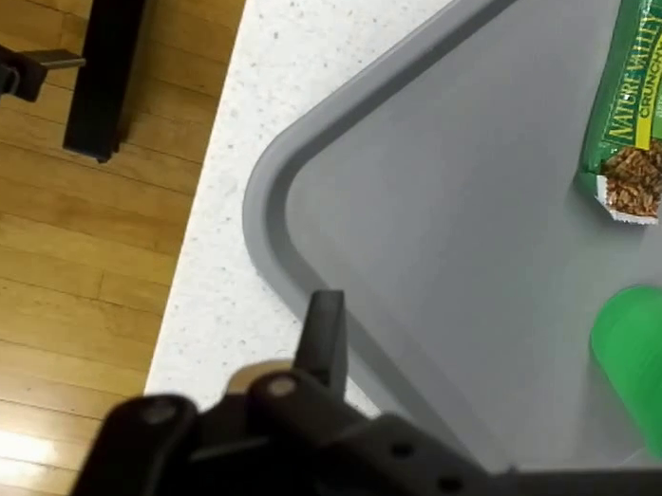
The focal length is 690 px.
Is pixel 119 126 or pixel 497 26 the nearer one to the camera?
pixel 497 26

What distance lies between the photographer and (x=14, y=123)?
47.34 inches

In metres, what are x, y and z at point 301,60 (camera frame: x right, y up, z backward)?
(-0.014, 0.092, -0.339)

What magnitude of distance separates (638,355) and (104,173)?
3.486 feet

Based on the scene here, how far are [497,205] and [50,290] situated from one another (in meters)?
1.10

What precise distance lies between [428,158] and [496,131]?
0.04m

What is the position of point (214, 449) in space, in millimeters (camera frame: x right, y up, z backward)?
(-18, -31, -111)

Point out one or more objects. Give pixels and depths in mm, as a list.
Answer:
- green cup [644,352]: 325 mm
- grey tray [435,188]: 358 mm

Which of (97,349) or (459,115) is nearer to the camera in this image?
(459,115)

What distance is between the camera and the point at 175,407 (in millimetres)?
111

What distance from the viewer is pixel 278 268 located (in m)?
0.35

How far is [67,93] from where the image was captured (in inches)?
46.81

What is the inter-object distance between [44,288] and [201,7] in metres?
0.57

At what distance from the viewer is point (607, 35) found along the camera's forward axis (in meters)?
0.34

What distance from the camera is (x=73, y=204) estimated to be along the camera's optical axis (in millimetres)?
1244

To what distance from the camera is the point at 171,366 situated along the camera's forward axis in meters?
0.39

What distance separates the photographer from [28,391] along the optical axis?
1.34 meters

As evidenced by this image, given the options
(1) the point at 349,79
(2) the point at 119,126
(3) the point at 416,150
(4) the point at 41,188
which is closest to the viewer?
(1) the point at 349,79
